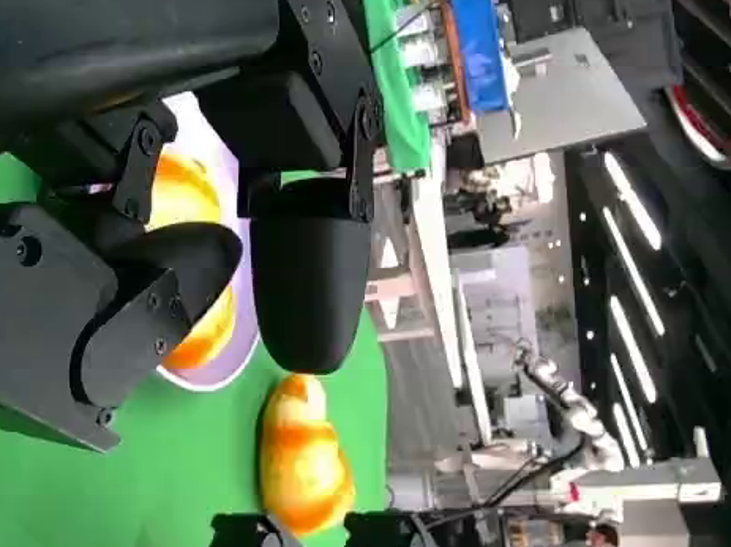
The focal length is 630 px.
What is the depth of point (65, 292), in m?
0.093
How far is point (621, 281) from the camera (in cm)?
472.6
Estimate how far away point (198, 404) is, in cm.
33.2
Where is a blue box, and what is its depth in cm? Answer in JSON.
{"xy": [480, 46], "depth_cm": 115.6}
